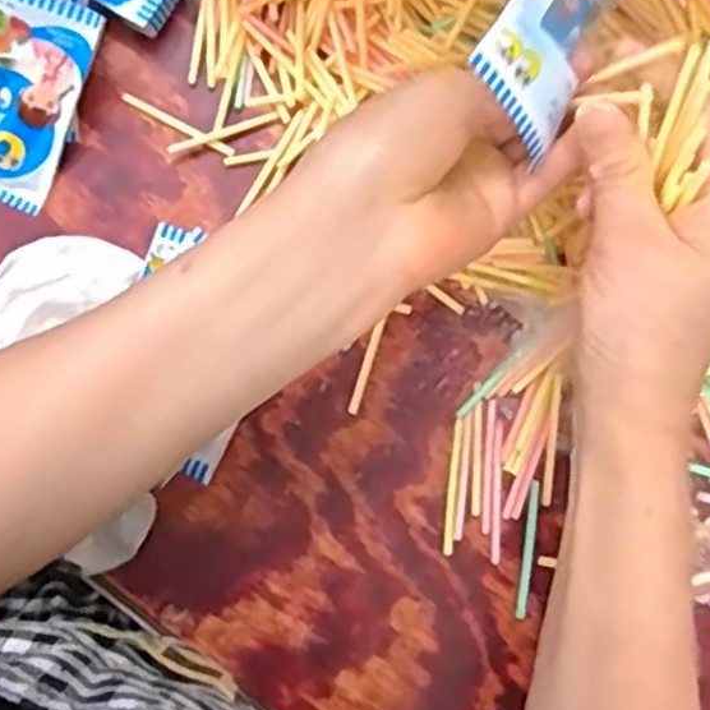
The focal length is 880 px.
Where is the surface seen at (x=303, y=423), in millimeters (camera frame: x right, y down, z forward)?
(-25, 32, 428)

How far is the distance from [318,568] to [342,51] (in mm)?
253

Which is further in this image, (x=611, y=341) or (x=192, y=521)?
(x=192, y=521)

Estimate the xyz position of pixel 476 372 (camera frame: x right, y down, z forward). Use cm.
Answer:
(5.9, 0.7, 42.9)

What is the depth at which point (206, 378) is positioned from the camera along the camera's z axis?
0.302m

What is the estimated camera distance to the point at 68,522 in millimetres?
315

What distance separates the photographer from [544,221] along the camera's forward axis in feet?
1.368

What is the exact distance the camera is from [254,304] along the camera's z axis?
29.8 cm

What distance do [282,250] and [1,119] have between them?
0.685ft

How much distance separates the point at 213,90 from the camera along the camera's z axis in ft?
1.460

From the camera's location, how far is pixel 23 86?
0.417 metres

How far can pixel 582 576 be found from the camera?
1.042 ft

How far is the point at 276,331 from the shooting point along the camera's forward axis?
0.980 ft

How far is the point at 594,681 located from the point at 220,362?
0.171 m

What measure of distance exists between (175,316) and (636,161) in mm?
169

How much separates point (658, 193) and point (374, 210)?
103 mm

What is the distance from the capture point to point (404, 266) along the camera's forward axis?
30.0 cm

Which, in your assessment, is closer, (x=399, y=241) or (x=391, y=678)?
(x=399, y=241)

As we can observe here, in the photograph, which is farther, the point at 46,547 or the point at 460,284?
the point at 460,284

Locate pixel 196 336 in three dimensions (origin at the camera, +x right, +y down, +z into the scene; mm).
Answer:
(-54, -7, 299)

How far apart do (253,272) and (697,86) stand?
162 millimetres
